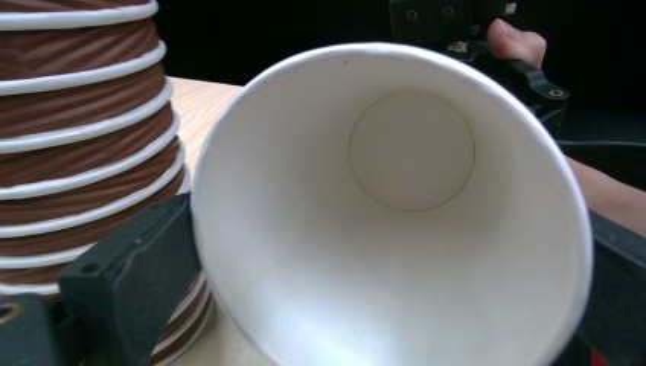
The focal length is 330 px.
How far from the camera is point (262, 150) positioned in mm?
73

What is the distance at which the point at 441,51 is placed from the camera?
19.0 centimetres

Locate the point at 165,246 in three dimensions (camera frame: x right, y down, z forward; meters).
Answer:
(-0.030, 0.012, 0.063)

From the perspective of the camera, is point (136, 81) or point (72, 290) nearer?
point (72, 290)

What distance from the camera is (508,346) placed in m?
0.061

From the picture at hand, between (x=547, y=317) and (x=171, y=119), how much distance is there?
0.141 metres

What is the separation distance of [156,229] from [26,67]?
0.066 meters

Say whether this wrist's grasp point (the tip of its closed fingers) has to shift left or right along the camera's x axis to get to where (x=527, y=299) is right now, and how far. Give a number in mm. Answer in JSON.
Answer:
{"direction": "right", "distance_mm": 29}

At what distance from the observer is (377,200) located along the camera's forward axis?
0.108 m

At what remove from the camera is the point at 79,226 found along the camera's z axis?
113 millimetres

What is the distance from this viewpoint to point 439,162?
9.4 cm

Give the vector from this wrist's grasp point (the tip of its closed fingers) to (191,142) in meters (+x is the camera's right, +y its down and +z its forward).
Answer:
(-0.161, -0.054, 0.265)

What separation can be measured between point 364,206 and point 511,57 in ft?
0.424

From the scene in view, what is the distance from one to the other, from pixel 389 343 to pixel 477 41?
176mm

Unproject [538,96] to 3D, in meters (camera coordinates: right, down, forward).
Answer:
(0.098, -0.039, 0.149)

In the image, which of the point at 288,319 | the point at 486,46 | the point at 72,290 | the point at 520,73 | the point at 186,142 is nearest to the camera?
the point at 72,290

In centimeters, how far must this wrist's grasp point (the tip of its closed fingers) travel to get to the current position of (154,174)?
7.8

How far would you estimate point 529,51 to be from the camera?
170 mm

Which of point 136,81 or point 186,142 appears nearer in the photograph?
point 136,81

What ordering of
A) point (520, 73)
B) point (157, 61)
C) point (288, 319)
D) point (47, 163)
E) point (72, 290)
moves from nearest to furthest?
point (72, 290), point (288, 319), point (47, 163), point (157, 61), point (520, 73)

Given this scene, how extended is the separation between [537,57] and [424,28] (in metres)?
0.061

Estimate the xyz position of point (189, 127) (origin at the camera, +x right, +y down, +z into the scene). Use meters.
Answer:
(-0.168, -0.070, 0.414)

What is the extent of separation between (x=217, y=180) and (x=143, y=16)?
81mm

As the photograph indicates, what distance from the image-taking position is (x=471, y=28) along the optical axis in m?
0.179

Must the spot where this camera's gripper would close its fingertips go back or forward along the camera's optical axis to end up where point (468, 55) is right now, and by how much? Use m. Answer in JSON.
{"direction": "forward", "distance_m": 0.069}

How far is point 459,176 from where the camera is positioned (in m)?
0.094
